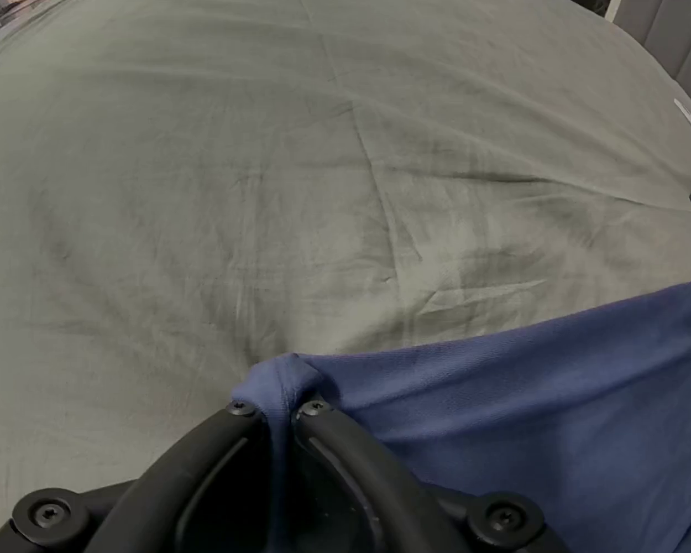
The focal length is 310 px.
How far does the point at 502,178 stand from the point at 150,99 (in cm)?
20.2

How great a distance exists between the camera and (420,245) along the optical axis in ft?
0.415

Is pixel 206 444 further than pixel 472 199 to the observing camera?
No

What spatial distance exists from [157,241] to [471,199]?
0.136 metres

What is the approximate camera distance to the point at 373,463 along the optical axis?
0.069 metres

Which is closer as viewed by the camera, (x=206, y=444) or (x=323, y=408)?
(x=206, y=444)

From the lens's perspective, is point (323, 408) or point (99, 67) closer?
point (323, 408)

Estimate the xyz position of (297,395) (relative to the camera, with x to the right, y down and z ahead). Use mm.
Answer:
(-14, 36, 92)

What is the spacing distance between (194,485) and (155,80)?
0.708 ft

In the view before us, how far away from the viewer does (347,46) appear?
0.593 feet

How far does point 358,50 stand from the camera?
0.179 m

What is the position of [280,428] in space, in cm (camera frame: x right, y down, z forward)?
(-1.7, 4.6, 8.6)

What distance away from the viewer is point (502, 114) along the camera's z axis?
0.170 m

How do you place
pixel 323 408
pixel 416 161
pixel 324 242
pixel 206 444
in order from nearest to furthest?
pixel 206 444, pixel 323 408, pixel 324 242, pixel 416 161

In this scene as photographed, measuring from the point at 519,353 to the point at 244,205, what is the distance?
0.403 ft

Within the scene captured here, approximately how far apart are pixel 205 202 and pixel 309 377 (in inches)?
3.17

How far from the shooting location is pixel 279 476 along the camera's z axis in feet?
0.269

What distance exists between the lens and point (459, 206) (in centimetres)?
13.3

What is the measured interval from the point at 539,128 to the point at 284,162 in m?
0.170

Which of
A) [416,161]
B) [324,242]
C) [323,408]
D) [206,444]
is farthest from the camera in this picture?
[416,161]

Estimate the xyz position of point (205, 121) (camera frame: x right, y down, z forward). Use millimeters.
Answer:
(-69, -79, 136)

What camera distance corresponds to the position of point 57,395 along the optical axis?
7.8 centimetres

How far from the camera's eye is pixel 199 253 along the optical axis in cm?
10.8
